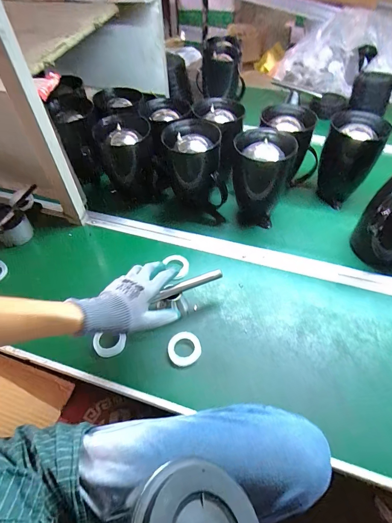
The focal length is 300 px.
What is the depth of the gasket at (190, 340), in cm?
53.2
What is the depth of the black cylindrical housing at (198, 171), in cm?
72.7
